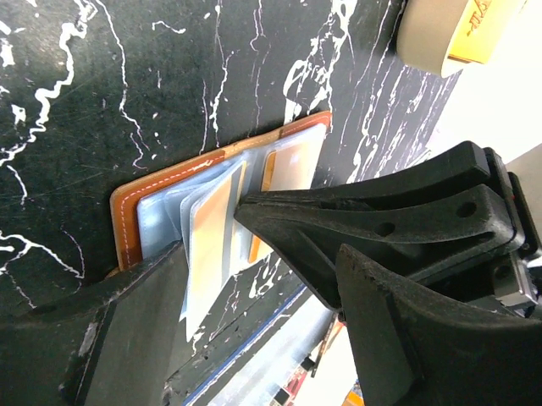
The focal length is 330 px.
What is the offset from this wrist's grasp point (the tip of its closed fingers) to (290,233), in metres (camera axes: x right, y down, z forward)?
(0.015, -0.004, 0.027)

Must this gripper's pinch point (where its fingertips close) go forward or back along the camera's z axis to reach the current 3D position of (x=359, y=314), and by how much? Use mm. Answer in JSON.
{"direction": "back", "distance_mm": 39}

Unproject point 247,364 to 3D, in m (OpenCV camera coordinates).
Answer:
(-0.021, 0.195, 0.402)

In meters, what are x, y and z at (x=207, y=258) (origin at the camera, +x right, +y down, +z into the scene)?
(-0.030, 0.028, 0.177)

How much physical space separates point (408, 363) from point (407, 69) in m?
0.324

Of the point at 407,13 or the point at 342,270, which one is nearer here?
the point at 342,270

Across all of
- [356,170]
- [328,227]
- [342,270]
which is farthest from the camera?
[356,170]

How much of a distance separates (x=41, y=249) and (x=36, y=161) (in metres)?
0.032

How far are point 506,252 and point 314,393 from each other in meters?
1.028

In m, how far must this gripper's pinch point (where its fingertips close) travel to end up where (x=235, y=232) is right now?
0.047

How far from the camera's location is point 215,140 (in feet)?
0.503

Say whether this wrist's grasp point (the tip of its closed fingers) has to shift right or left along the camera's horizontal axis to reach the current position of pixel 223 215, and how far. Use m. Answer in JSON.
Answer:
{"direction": "left", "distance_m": 0.020}

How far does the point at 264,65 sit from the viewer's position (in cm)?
15.4

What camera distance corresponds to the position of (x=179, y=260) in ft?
0.438

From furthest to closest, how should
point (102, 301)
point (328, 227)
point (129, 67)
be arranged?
point (328, 227)
point (129, 67)
point (102, 301)

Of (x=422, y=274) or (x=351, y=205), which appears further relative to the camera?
(x=351, y=205)

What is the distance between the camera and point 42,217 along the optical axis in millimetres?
105

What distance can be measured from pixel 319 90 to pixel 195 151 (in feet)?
0.331

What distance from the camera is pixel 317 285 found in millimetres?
187

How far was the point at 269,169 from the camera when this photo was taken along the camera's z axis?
0.623ft

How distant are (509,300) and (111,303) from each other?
0.133 m

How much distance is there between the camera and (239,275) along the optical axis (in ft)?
0.820

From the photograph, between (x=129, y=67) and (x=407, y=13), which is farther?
(x=407, y=13)

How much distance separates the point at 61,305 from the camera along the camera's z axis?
3.01 inches

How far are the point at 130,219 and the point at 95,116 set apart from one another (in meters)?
0.043

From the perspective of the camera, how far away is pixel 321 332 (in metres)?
0.799

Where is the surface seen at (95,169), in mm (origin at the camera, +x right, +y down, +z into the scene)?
(-58, -12, 112)
